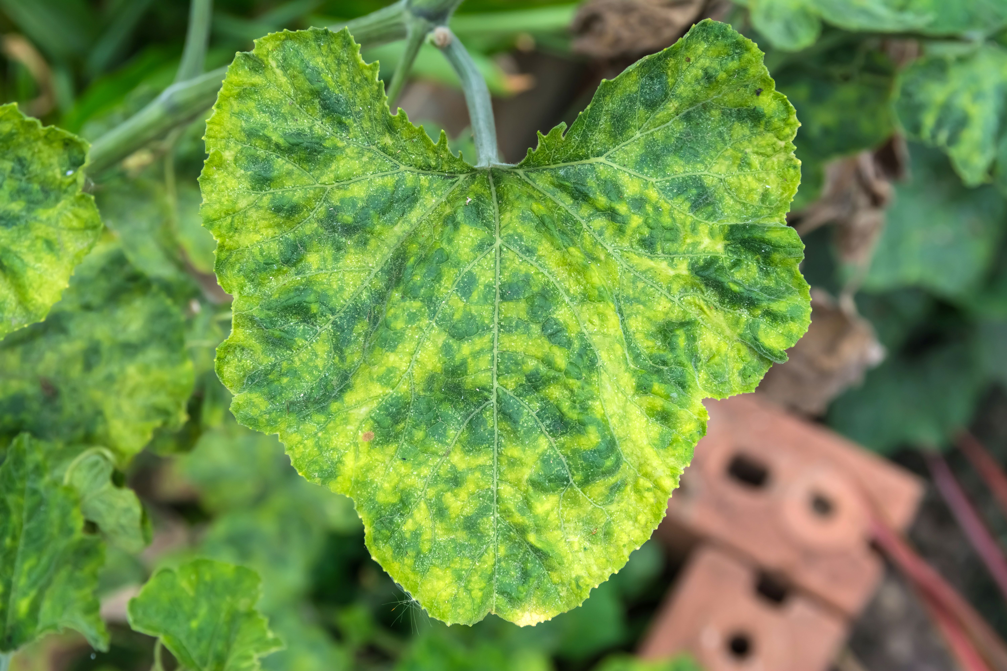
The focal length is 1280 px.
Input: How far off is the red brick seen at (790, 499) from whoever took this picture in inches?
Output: It's roughly 27.2 inches from the lens.
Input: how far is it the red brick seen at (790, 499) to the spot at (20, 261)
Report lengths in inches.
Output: ~19.2 inches
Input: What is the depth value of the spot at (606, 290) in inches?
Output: 11.6 inches.
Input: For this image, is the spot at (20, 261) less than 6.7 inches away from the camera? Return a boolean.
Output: false
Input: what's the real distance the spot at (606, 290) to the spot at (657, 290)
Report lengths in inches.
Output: Somewhere around 0.5 inches.
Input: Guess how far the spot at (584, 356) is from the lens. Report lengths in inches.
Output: Around 11.5 inches.
